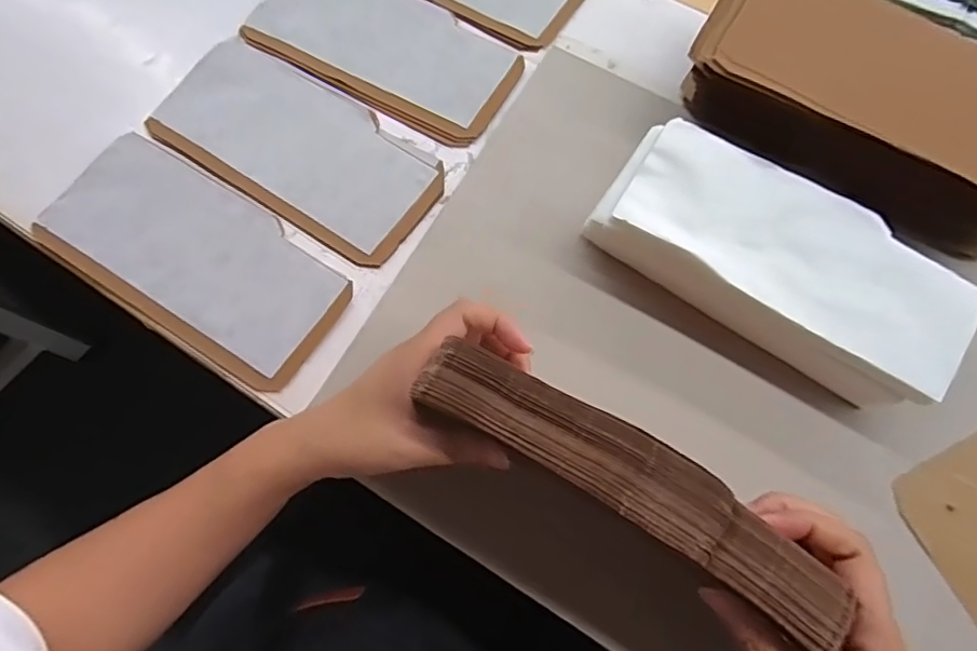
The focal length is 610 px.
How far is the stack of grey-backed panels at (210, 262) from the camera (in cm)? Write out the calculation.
Endpoints: (74, 180), (318, 343)
Actual span ~ 21.0 cm
Span in pixels = sqrt((318 - 74)**2 + (343 - 180)**2) = 293 px
Depth = focal length * actual span / span in pixels = 610 * 21.0 / 293 = 43.7 cm
